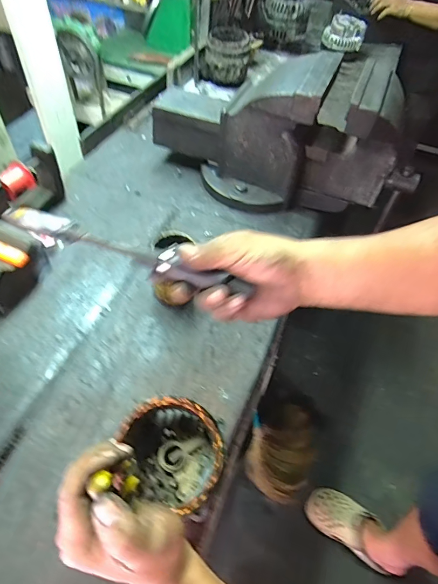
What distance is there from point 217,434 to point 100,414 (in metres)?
0.211

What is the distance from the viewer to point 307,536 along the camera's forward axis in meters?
1.184

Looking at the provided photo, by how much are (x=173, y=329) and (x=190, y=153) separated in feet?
1.524

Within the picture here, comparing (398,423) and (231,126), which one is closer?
(231,126)

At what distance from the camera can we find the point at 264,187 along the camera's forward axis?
822 mm

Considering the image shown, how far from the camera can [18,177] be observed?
0.658 m

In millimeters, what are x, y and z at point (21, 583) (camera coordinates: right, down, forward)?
(-232, 341, 438)

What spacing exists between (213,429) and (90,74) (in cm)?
111.0

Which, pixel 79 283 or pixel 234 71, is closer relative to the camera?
pixel 79 283

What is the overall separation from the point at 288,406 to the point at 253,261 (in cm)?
120.8

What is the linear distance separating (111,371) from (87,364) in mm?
40

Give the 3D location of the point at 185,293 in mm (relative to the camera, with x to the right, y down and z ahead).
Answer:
(-34, 1, 371)

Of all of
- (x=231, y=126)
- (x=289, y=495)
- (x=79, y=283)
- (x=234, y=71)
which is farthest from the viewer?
(x=289, y=495)

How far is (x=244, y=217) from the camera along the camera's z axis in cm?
81.7

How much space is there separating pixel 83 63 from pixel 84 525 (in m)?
1.181

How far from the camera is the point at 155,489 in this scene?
1.536 feet

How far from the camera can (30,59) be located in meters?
0.798

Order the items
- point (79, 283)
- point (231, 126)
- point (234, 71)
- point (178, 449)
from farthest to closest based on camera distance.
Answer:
point (234, 71) > point (231, 126) > point (79, 283) > point (178, 449)

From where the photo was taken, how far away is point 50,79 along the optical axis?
0.867 meters

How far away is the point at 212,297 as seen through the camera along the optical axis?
0.356 m

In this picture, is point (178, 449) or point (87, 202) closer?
point (178, 449)

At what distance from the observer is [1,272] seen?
57.5 cm

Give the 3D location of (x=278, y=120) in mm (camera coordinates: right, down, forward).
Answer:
(110, -321, 686)
